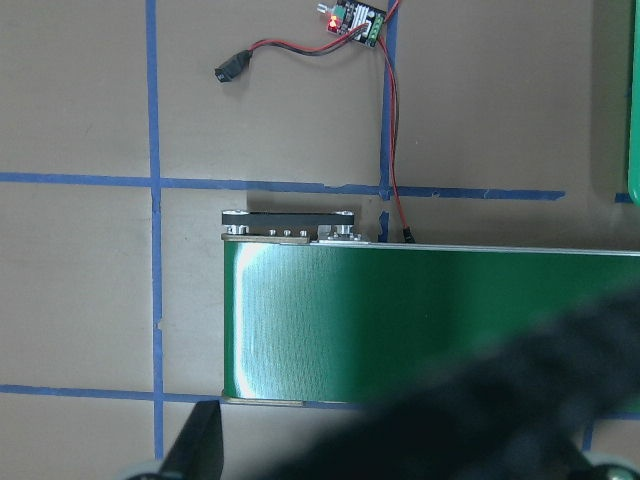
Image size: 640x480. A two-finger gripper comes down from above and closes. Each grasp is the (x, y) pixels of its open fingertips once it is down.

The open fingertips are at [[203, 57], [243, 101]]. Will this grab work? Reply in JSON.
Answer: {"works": true}

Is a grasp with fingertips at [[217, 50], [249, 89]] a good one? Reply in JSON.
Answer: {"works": true}

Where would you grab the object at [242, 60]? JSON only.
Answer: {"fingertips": [[223, 52], [249, 81]]}

